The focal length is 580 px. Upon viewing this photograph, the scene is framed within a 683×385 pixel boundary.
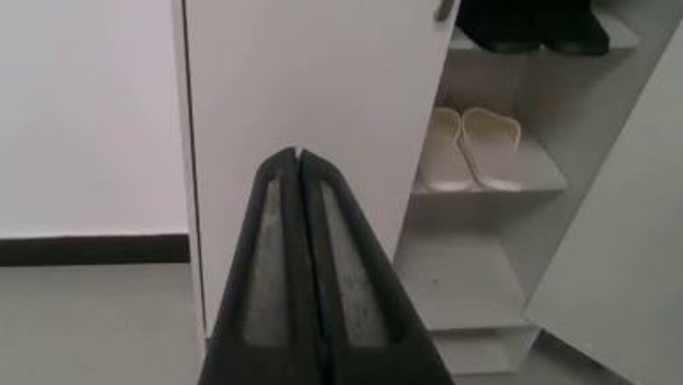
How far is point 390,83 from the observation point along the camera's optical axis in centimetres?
51.5

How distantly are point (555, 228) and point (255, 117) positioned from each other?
43.3 cm

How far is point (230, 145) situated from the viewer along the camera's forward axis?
519 millimetres

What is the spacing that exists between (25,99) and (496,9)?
0.584 meters

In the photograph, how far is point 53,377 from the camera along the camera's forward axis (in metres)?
0.782

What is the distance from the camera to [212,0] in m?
0.426

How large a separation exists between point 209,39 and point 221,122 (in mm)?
81

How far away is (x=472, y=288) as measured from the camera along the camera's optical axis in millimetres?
853

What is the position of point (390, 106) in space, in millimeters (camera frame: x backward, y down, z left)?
(-531, -77, -42)

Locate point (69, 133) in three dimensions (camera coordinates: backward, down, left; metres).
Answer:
(-0.763, -0.083, 0.380)

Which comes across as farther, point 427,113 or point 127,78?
point 127,78

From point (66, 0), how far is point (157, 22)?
0.110 meters

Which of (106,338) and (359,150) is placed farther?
(106,338)

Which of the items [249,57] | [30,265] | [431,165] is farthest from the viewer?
[30,265]

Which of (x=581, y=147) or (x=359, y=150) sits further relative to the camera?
(x=581, y=147)

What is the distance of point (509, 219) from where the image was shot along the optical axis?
0.882 m

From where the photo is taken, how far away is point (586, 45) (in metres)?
0.570

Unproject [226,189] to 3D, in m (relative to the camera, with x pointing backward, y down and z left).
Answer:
(-0.552, -0.003, 0.112)

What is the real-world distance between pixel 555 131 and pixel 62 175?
0.674 m

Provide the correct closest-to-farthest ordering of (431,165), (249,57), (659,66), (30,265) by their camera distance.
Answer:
(249,57), (659,66), (431,165), (30,265)

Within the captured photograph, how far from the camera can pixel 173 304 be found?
897mm

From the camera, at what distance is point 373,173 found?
22.88 inches

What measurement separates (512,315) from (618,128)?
30.6 cm
